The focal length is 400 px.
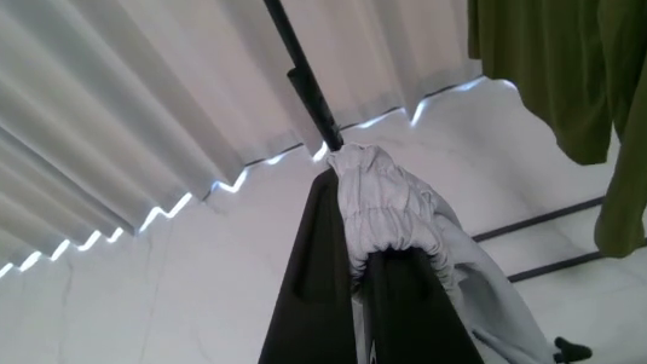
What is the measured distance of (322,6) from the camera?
126.7cm

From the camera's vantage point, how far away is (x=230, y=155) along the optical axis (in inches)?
65.37

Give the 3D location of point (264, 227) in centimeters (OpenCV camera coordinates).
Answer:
(-22.4, 17.4, 147.8)

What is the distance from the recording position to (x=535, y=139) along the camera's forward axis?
127.3 centimetres

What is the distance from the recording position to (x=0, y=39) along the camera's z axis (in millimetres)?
1184

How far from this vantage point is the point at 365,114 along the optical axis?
159.8 cm

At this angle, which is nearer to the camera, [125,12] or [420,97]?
[125,12]

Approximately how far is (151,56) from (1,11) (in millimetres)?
416

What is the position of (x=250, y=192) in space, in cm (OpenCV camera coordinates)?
(-30.3, 4.6, 163.5)

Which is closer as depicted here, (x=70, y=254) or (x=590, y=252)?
(x=590, y=252)

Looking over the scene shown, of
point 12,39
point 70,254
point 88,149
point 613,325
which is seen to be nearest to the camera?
point 613,325

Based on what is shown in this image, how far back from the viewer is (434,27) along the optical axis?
4.497 ft

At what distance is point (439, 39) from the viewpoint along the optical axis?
140.3 centimetres

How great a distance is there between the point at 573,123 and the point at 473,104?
0.827m

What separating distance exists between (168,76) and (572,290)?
1.377 metres

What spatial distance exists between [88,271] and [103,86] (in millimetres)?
881

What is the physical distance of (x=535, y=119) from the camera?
1.320 m

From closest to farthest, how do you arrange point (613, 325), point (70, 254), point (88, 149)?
point (613, 325), point (88, 149), point (70, 254)

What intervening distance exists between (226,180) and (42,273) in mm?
1058

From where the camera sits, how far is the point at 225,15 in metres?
1.227

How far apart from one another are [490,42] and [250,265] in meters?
1.032

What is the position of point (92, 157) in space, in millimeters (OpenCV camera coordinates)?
(-915, -96, 1524)
